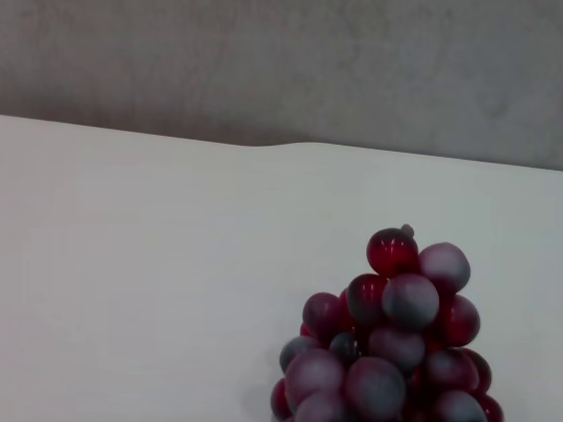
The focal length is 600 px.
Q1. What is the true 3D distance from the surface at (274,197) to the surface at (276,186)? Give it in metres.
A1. That's roughly 0.016 m.

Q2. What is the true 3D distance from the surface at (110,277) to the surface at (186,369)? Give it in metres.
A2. That's roughly 0.080 m.

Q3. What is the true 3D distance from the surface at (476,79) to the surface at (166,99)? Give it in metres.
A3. That's roughly 0.235 m.

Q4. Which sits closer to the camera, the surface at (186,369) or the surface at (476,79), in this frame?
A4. The surface at (186,369) is nearer.

